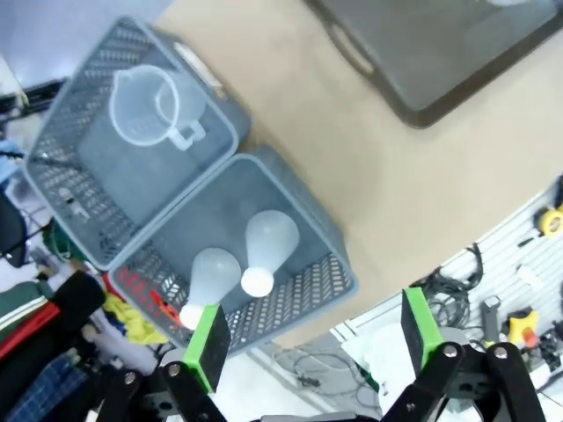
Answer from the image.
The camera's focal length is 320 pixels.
**Quick one: depth of the spot at pixel (127, 105) in inches? No need to be exact.**
approx. 14 in

**Which is at a greater distance from the camera, the spot at pixel (162, 88) or the spot at pixel (295, 281)?**
the spot at pixel (295, 281)

**distance from camera to the spot at pixel (400, 367) in inches? No need to be exact.**
approx. 25 in

**Taking the spot at pixel (320, 128) as the reference, how far behind it is the spot at pixel (270, 299) in depth in inches? No need to be exact.**
approx. 3 in

**What is the depth value of the spot at pixel (70, 56) in inches? No need to be exact.**
approx. 51 in

**From the spot at pixel (295, 281), how far is the spot at pixel (70, 56) in inches? No need to be exact.**
approx. 67 in

**distance from the spot at pixel (127, 105) to the spot at pixel (320, 128) in inches? No need to be exact.**
approx. 10 in

